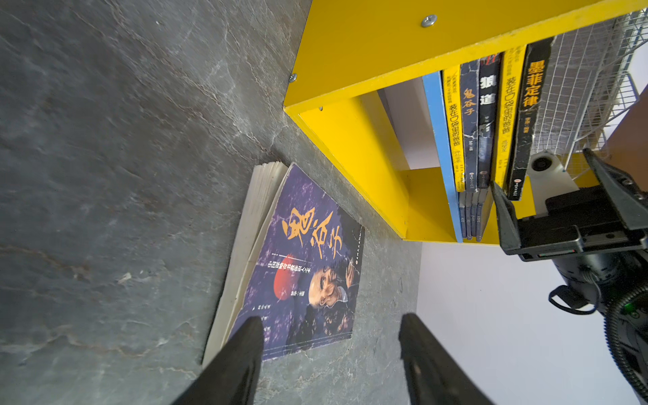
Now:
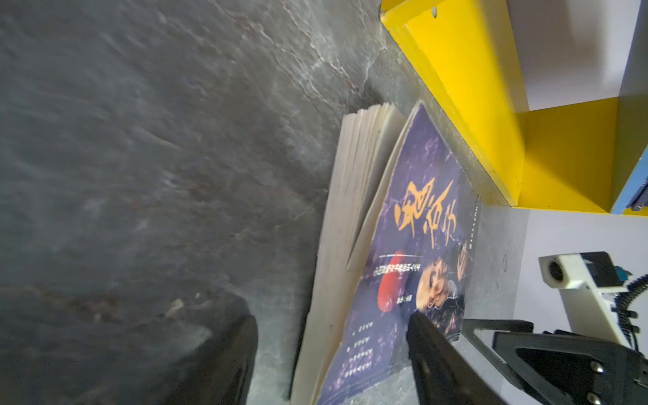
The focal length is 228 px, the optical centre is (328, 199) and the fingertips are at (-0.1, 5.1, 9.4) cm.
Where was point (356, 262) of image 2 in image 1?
[254, 255]
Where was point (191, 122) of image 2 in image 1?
[151, 165]
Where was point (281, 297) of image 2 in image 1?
[201, 283]
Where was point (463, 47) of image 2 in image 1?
[345, 128]
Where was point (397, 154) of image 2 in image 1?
[280, 190]
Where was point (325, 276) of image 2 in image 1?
[234, 268]
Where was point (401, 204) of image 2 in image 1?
[287, 221]
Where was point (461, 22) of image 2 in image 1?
[343, 113]
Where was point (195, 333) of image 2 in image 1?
[137, 298]
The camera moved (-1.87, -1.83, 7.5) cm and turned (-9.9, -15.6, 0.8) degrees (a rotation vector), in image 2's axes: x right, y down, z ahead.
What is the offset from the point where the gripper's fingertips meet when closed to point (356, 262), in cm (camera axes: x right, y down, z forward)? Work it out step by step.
Same point in image 1: (254, 255)
Lens distortion: small
Corrected for the turn = (254, 255) rotated by (9.9, 15.6, -0.8) degrees = (320, 213)
Disparity in y = 213 - 262 = -49 px
Pixels from centre = 213 - 199 = 14 px
Depth = (focal length * move down - pixels from centre * move ahead) / disparity = (228 * (-1.83) - 14 * 7.5) / (-49) = (-417.24 - 105) / (-49) = -522.24 / (-49) = 10.7 cm
Right of the camera: about 1.3 cm
Down from the camera: about 2.7 cm
Offset = (right, down, depth) - fingertips = (1.3, 2.7, 10.7) - (-0.1, 5.1, 9.4) = (1.4, -2.4, 1.3) cm
Between the fingers? no
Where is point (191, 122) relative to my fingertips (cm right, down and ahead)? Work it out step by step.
Same point in image 1: (151, 165)
Lens distortion: small
Corrected for the turn = (151, 165) rotated by (9.9, 15.6, -0.8) degrees = (230, 133)
Disparity in x = 230 - 191 = 39 px
Pixels from centre = 230 - 328 = -98 px
Depth = (focal length * move right - pixels from centre * move ahead) / disparity = (228 * (-1.87) - (-98) * 7.5) / 39 = (-426.36 - (-735)) / 39 = 308.64 / 39 = 7.9 cm
Right of the camera: about -4.8 cm
Down from the camera: about -2.5 cm
Offset = (right, down, depth) - fingertips = (-4.8, -2.5, 7.9) - (-0.1, 5.1, 9.4) = (-4.7, -7.6, -1.5) cm
Between the fingers? no
